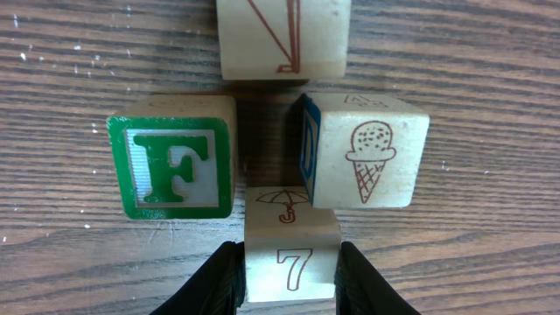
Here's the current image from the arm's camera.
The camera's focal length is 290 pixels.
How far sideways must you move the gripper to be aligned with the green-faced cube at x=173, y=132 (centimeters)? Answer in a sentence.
In the left-right direction, the green-faced cube at x=173, y=132 is displaced from the claw by 2.6 cm to the left.
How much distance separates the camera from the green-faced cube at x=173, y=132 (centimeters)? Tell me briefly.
The depth of the green-faced cube at x=173, y=132 is 7.1 cm.
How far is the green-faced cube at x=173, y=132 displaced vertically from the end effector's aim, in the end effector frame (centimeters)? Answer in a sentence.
The up/down offset of the green-faced cube at x=173, y=132 from the tool axis, in the gripper frame, is 4.7 cm up.
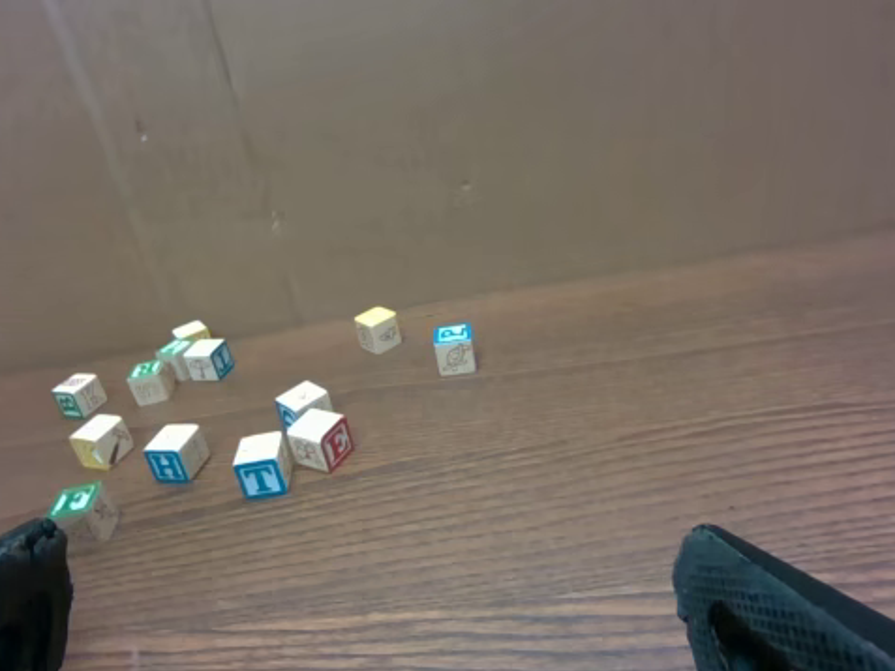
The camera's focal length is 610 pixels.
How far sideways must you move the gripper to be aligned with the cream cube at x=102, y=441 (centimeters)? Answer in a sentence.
In the left-right direction, the cream cube at x=102, y=441 is displaced from the claw by 22.2 cm to the left.
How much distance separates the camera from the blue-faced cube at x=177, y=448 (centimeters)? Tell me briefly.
The depth of the blue-faced cube at x=177, y=448 is 42.7 cm.
